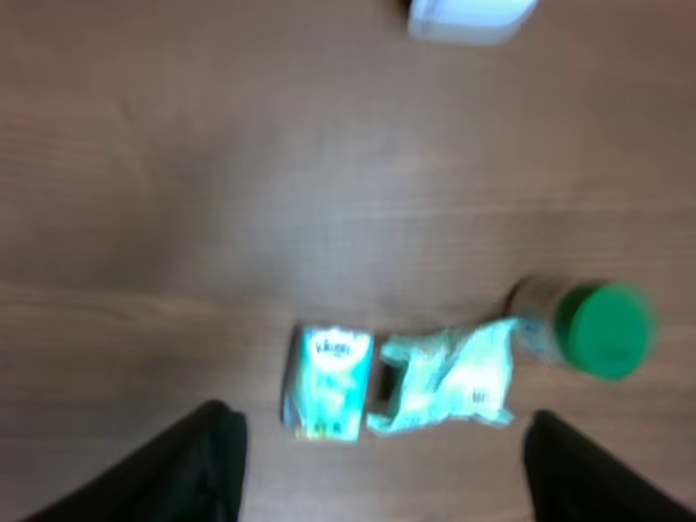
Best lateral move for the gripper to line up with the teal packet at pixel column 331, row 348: left.
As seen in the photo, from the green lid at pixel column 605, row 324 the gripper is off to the left.
